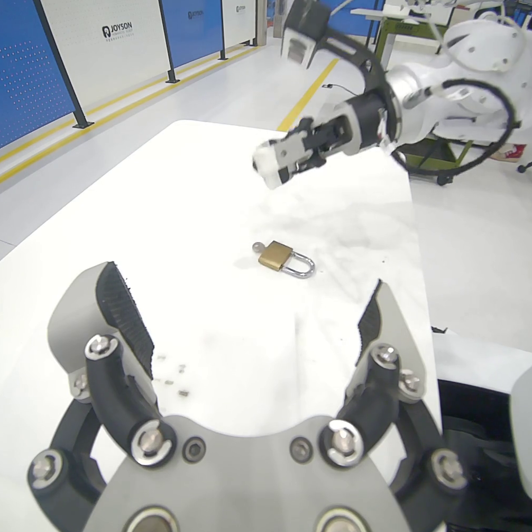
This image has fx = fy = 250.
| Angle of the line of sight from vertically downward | 41 degrees |
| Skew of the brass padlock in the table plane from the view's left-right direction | 21 degrees |
